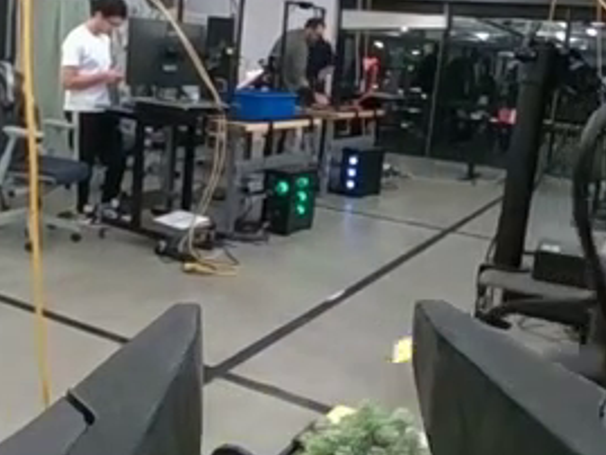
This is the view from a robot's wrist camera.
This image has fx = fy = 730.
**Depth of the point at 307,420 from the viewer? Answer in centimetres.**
277.4 centimetres

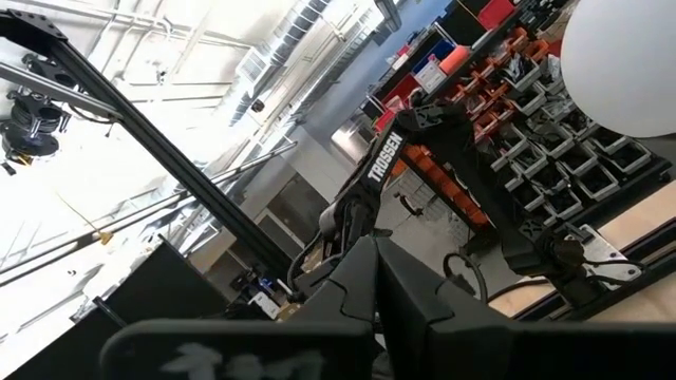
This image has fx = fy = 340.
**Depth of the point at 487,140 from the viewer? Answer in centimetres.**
206.2 centimetres

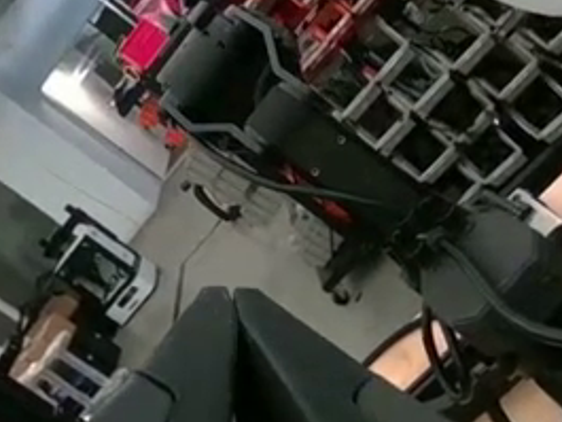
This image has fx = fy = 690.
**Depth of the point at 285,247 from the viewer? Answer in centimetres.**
385.6 centimetres

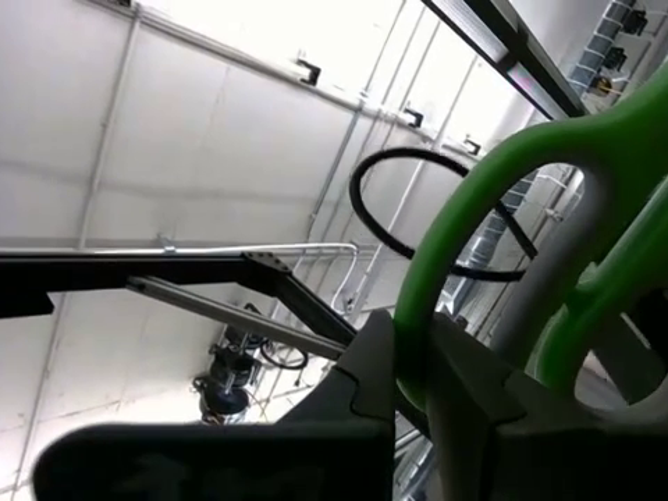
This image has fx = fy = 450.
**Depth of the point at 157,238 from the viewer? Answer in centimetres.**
217.9 centimetres

